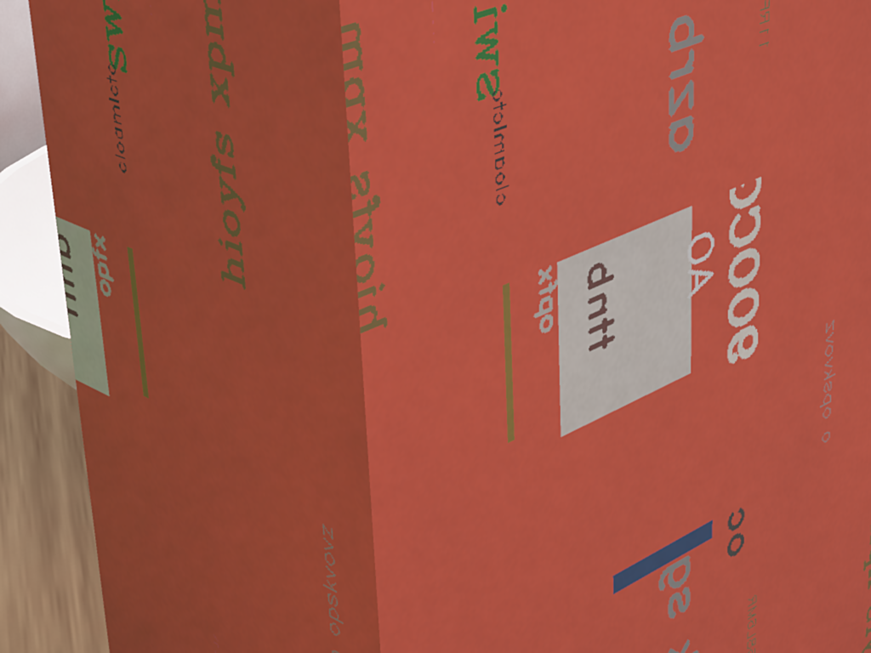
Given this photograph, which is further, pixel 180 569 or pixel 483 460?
pixel 180 569

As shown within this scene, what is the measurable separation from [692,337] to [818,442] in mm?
35

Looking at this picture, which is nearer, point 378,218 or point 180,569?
point 378,218

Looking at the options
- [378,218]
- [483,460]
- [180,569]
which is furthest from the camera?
[180,569]

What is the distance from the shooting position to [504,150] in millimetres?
226

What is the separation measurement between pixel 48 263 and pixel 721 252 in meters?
0.27

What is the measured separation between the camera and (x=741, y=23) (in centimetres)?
24.8

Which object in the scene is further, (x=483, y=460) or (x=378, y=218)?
(x=483, y=460)

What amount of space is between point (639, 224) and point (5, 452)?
253mm

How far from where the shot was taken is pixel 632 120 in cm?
23.9

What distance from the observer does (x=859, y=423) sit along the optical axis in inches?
11.39

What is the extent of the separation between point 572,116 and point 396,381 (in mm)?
35

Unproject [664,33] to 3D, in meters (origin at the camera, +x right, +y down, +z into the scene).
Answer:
(0.026, -0.033, 0.239)

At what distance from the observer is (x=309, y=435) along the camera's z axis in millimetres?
231

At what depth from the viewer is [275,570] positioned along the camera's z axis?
24.5 centimetres

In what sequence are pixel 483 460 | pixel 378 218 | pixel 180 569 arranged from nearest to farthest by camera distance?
pixel 378 218 < pixel 483 460 < pixel 180 569

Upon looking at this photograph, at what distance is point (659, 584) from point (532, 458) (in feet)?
0.11

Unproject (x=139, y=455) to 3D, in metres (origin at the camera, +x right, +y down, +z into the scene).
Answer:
(-0.036, 0.016, 0.260)

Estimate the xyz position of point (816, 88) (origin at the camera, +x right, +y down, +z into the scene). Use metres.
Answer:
(0.047, -0.029, 0.261)

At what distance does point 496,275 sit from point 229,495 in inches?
1.70

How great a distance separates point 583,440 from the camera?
0.815 ft

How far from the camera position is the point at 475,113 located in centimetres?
22.1

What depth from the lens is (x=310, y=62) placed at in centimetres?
21.0
